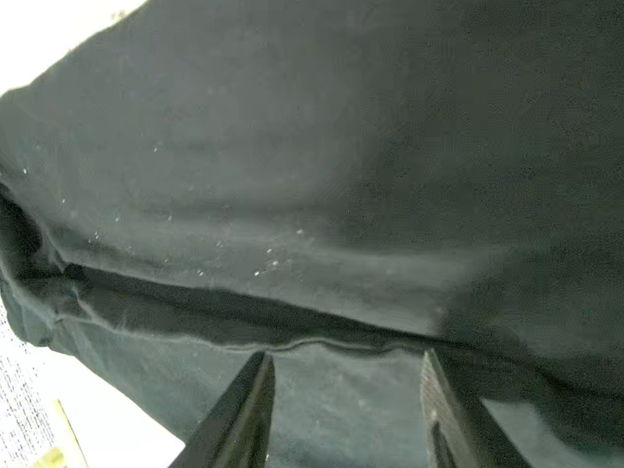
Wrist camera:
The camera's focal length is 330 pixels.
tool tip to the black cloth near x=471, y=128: 72 mm
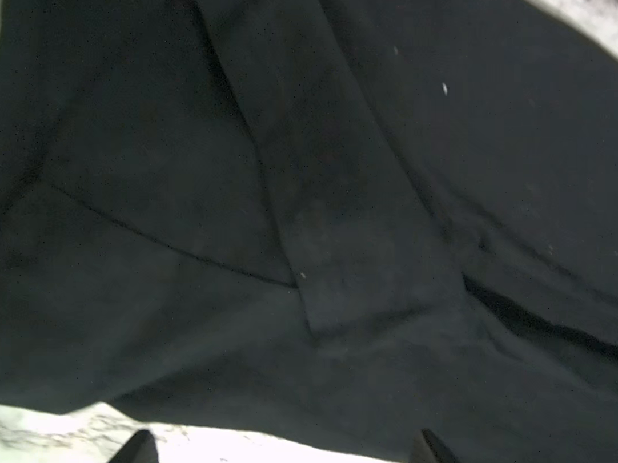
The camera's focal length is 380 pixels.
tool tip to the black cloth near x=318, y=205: 89 mm
